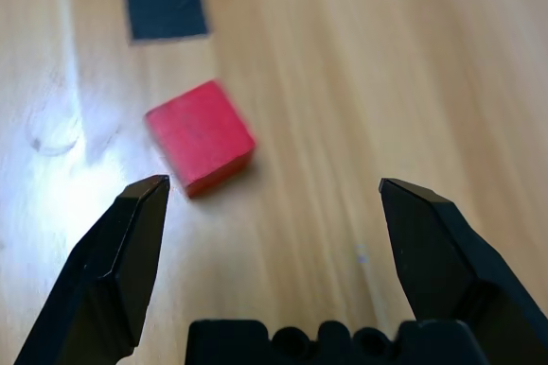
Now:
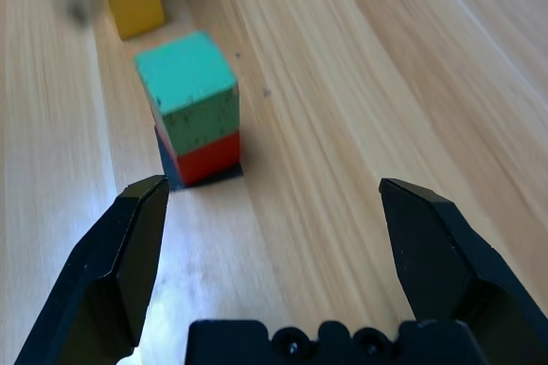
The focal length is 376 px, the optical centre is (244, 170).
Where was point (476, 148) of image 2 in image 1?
[447, 42]
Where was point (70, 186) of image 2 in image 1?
[17, 24]
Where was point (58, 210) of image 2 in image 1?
[3, 48]
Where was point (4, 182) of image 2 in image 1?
out of view
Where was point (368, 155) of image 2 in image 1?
[341, 33]
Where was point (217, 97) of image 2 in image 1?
moved
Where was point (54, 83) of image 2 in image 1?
out of view
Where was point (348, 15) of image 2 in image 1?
out of view
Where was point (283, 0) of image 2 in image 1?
out of view
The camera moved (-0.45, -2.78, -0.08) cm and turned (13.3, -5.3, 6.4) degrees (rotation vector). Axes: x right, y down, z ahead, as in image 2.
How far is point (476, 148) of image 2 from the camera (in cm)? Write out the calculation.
In image 1: (447, 42)
Lens distortion: small
With the camera's turn undone = (447, 42) rotated by (-13.3, 5.3, -6.4) degrees = (470, 106)
Parallax in y = 106 - 148 = -42 px
Pixels from centre = 106 - 170 = -64 px
Depth = (focal length * move down - pixels from centre * move ahead) / parallax = (376 * (-2.78) - (-64) * (-0.08)) / (-42) = (-1045.28 - 5.12) / (-42) = -1050.4 / (-42) = 25.0 cm
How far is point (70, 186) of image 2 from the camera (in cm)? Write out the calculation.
In image 1: (17, 24)
Lens distortion: small
With the camera's turn undone = (17, 24) rotated by (-13.3, 5.3, -6.4) degrees = (63, 143)
Parallax in y = 143 - 186 = -43 px
Pixels from centre = 143 - 170 = -27 px
Depth = (focal length * move down - pixels from centre * move ahead) / parallax = (376 * (-2.78) - (-27) * (-0.08)) / (-43) = (-1045.28 - 2.16) / (-43) = -1047.44 / (-43) = 24.4 cm
